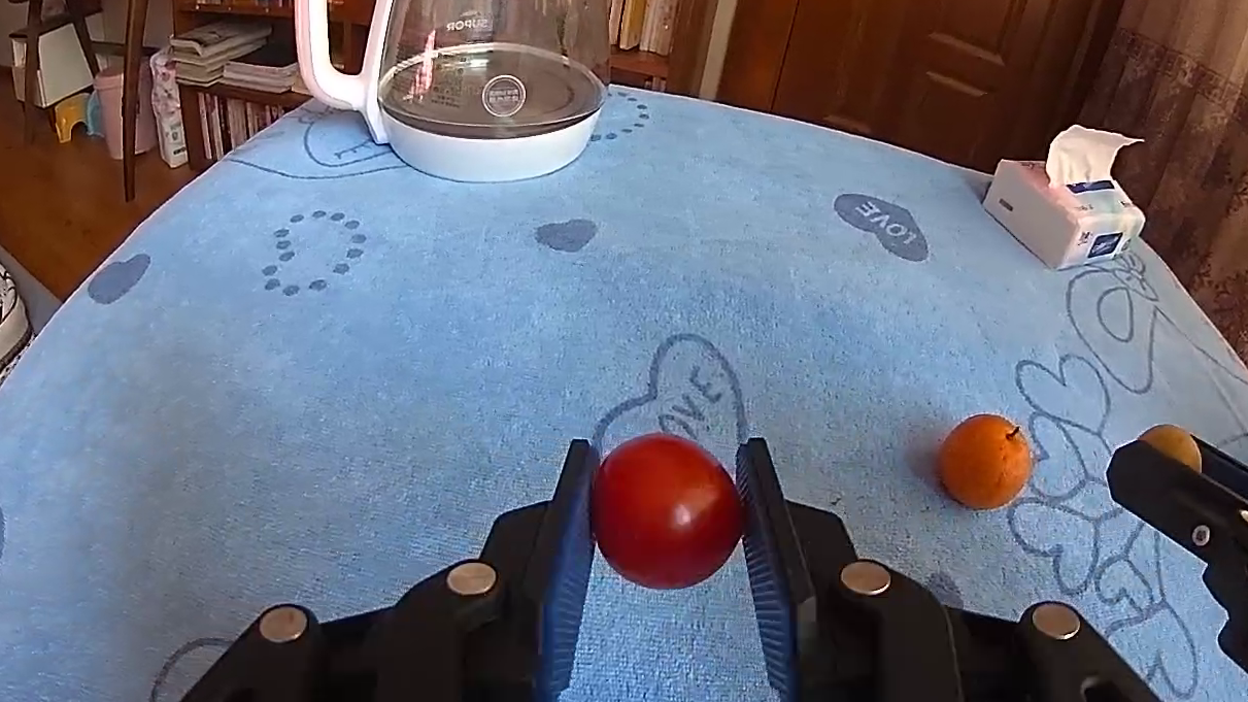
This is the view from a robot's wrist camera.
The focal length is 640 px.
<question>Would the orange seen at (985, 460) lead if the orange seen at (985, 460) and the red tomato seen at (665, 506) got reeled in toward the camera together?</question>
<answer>no</answer>
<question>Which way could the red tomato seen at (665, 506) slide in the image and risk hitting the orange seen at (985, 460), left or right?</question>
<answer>right</answer>
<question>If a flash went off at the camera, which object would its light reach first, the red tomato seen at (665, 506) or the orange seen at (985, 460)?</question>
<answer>the red tomato</answer>
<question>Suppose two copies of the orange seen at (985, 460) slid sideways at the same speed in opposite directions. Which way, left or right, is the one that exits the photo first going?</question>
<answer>right</answer>
